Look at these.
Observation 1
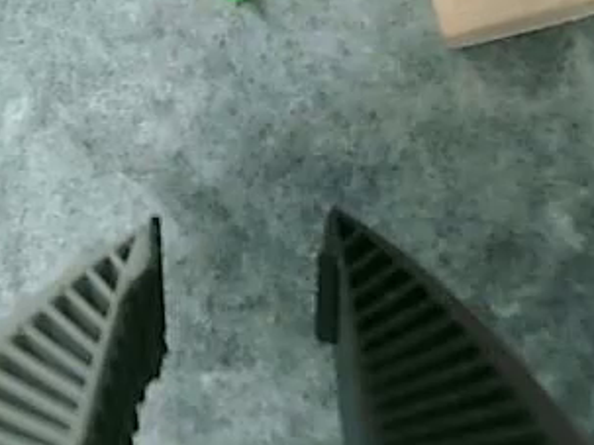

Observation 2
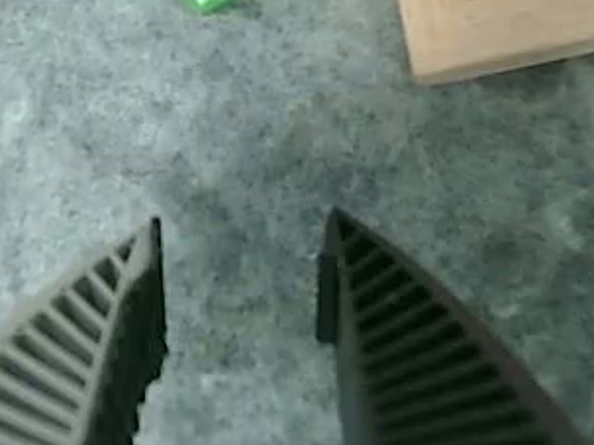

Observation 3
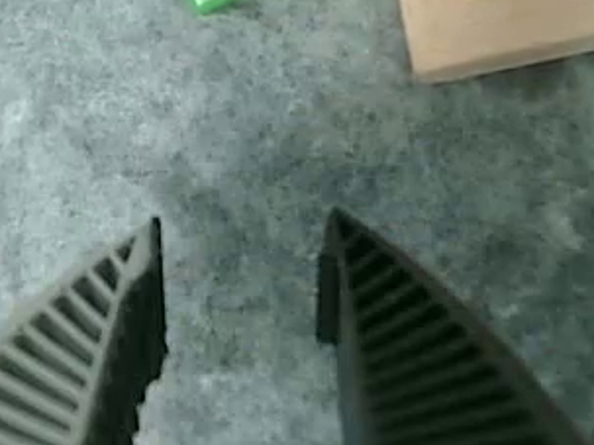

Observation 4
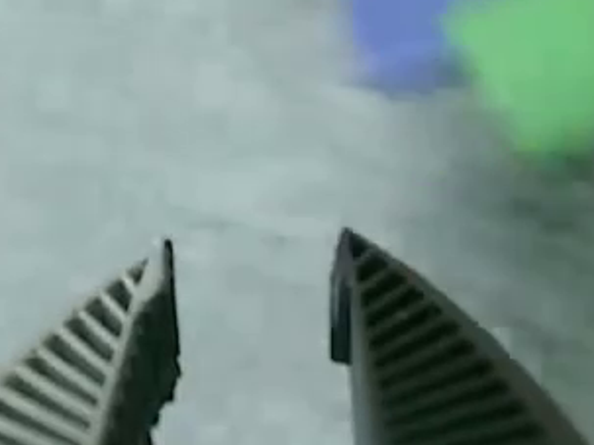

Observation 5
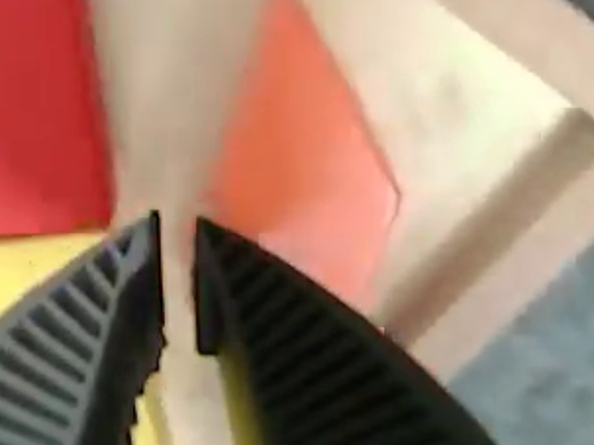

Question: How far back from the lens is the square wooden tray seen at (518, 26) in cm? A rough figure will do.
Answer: Roughly 12 cm from the viewpoint.

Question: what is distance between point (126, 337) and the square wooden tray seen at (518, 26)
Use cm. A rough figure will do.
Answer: 6 cm or so.

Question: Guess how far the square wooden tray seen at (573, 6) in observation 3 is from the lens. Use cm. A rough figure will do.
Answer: The depth is 13 cm.

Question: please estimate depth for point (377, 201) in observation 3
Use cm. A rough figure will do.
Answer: 14 cm from the camera.

